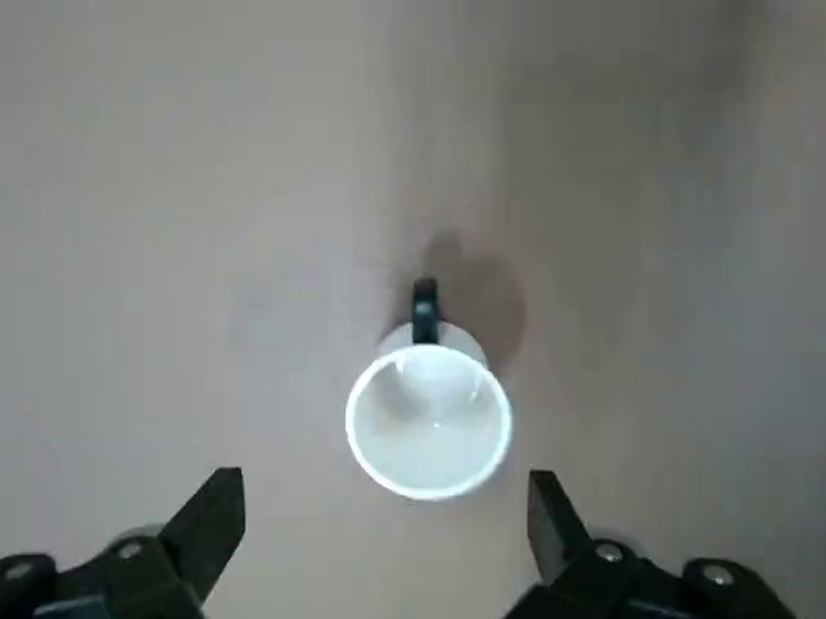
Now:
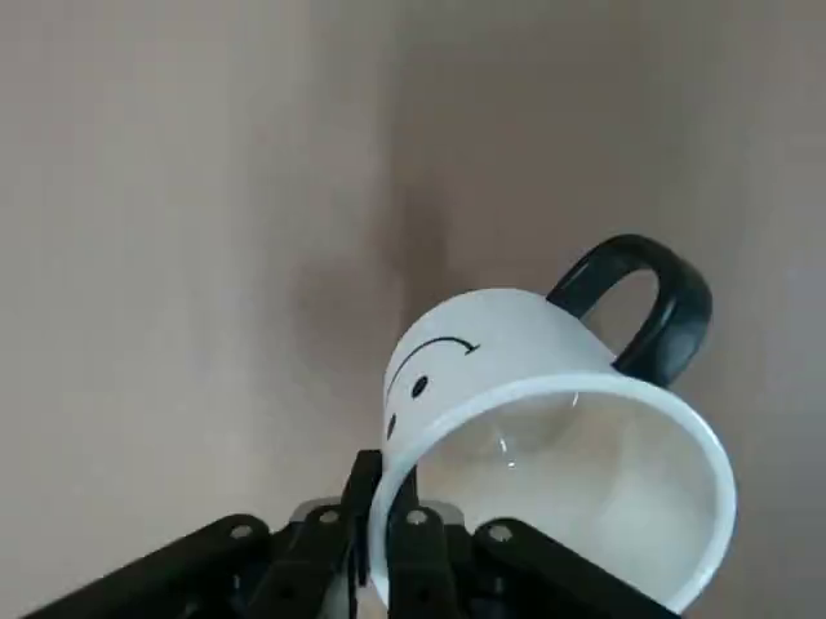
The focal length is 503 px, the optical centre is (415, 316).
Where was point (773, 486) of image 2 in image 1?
[664, 433]
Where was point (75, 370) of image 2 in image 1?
[203, 343]
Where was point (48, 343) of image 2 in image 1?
[188, 326]
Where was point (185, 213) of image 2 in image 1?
[269, 248]
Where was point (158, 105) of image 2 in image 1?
[255, 186]
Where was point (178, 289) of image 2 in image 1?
[264, 294]
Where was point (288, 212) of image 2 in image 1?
[330, 247]
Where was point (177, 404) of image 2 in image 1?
[262, 365]
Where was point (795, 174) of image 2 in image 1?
[658, 218]
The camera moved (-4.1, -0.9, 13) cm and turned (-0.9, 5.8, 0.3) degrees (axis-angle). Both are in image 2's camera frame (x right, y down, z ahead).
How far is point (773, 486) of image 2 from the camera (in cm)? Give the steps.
In image 1: (664, 433)
Lens distortion: small
Without the rotation = (664, 433) rotated by (0.9, -5.8, -0.3) degrees = (603, 419)
Parallax in x = 603 − 773 = -170 px
Pixels from centre = 603 − 415 = 188 px
Depth = (focal length × move right − pixels from centre × move ahead) / parallax = (503 × (-4.1) − 188 × 13) / (-170) = (-2062.3 − 2444) / (-170) = -4506.3 / (-170) = 26.5 cm
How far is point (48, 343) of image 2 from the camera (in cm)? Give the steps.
In image 1: (188, 326)
Lens distortion: small
Without the rotation = (188, 326) rotated by (0.9, -5.8, -0.3) degrees = (124, 320)
Parallax in x = 124 − 48 = 76 px
Pixels from centre = 124 − 415 = -291 px
Depth = (focal length × move right − pixels from centre × move ahead) / parallax = (503 × (-4.1) − (-291) × 13) / 76 = (-2062.3 − (-3783)) / 76 = 1720.7 / 76 = 22.6 cm
